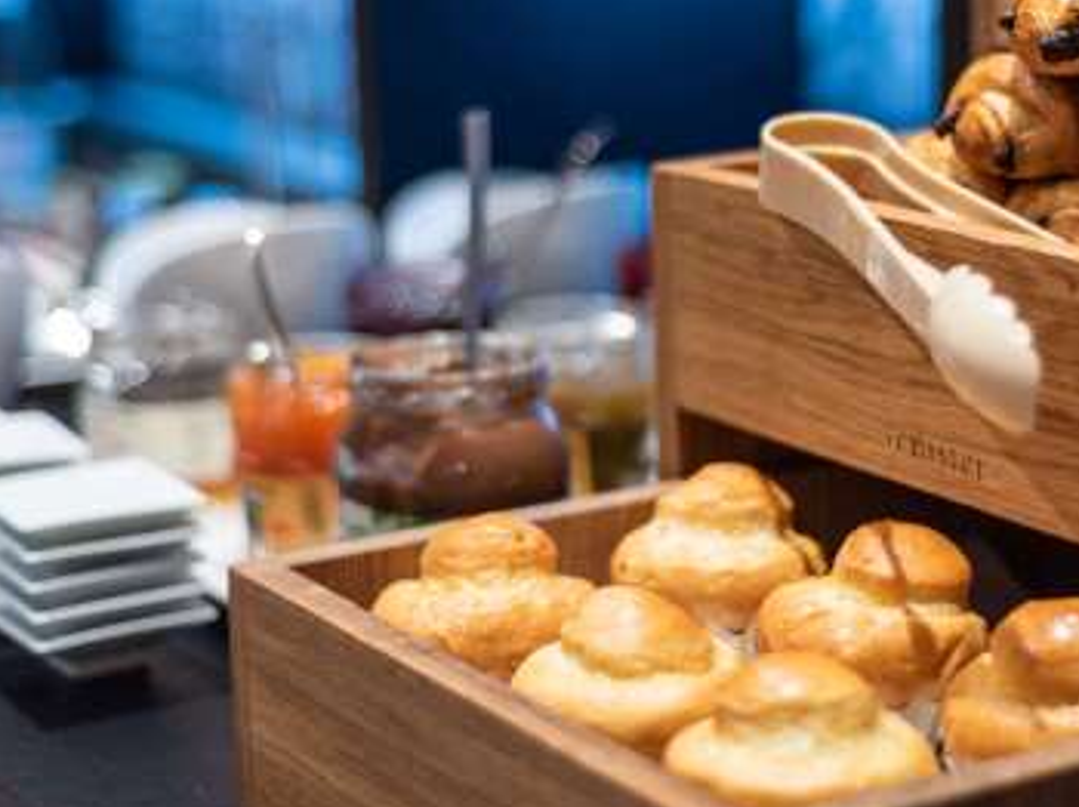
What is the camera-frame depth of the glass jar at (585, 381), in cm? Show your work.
Edge pixels: (578, 293), (578, 493)
Real size across the view ≈ 12.3 cm
Size in pixels = 493 - 293 = 200 px
Focal length ≈ 2780 px
Distance = focal length · real size / size in pixels = 2780 · 12.3 / 200 = 171.0 cm
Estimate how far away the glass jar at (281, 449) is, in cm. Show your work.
Edge pixels: (289, 351), (289, 550)
Real size across the view ≈ 11.4 cm
Size in pixels = 550 - 351 = 199 px
Distance = focal length · real size / size in pixels = 2780 · 11.4 / 199 = 159.3 cm
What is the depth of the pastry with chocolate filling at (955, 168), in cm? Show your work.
Edge pixels: (916, 131), (1001, 203)
Real size across the view ≈ 4.7 cm
Size in pixels = √((1001 - 916)² + (203 - 131)²) = 111 px
Distance = focal length · real size / size in pixels = 2780 · 4.7 / 111 = 117.7 cm
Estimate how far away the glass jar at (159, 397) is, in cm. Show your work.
Edge pixels: (199, 300), (199, 490)
Real size across the view ≈ 12.4 cm
Size in pixels = 490 - 300 = 190 px
Distance = focal length · real size / size in pixels = 2780 · 12.4 / 190 = 181.4 cm
